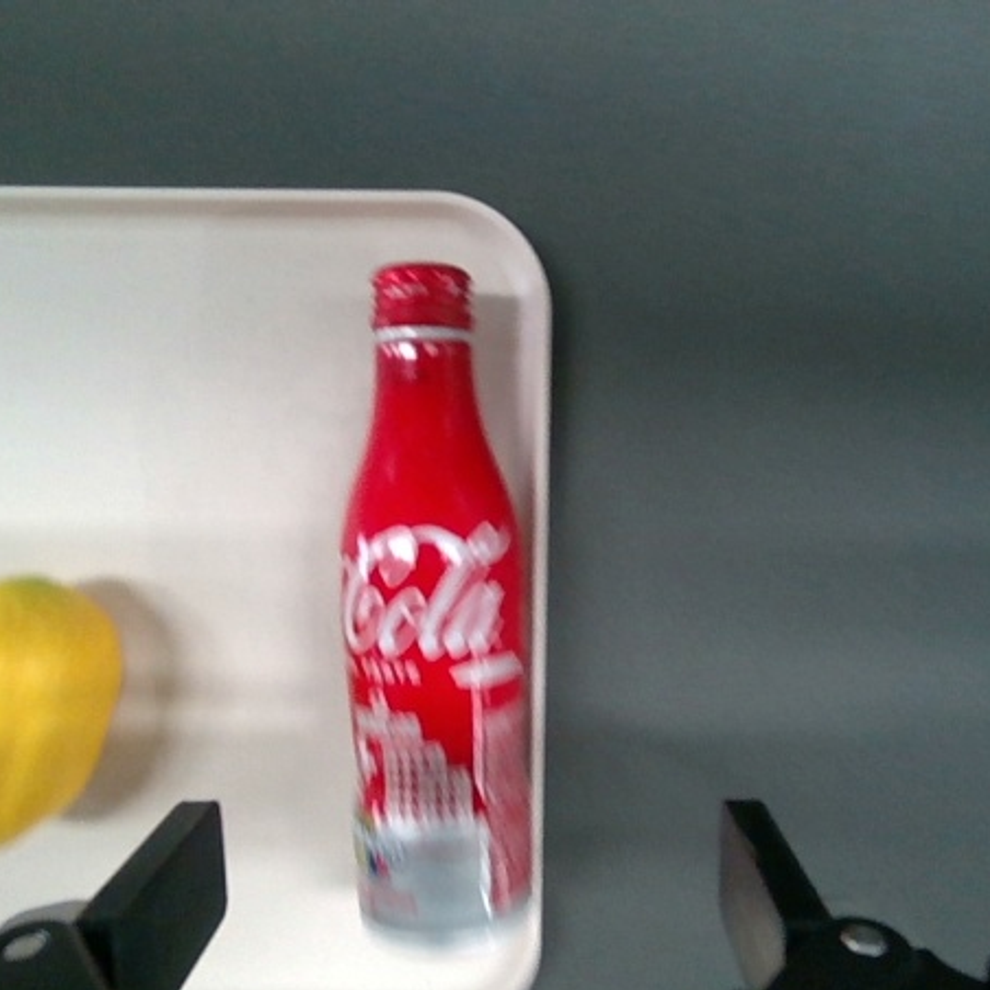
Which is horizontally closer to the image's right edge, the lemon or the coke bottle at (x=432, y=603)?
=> the coke bottle
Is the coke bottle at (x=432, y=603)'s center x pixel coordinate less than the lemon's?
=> no
